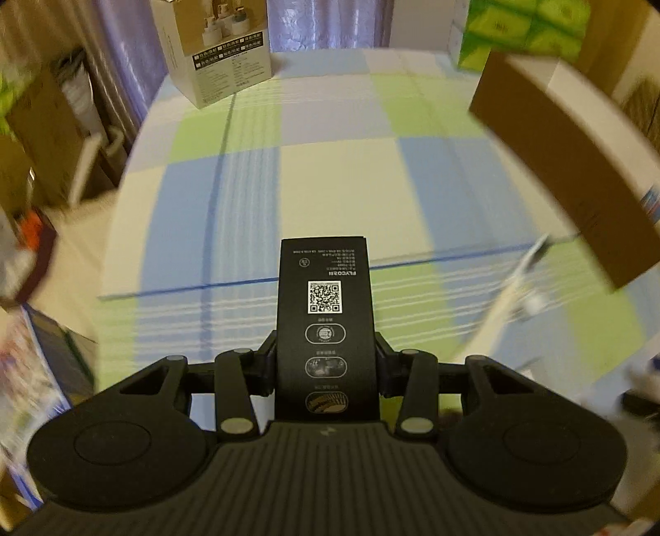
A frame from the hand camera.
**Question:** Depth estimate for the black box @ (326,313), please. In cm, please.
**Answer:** About 11.2 cm

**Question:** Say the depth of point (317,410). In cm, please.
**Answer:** About 9.9 cm

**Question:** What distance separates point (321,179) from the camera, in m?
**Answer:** About 0.334 m

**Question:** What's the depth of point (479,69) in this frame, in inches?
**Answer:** About 18.2 in

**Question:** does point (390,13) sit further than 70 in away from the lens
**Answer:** No

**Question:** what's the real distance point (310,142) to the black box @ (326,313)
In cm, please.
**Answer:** About 30.1 cm

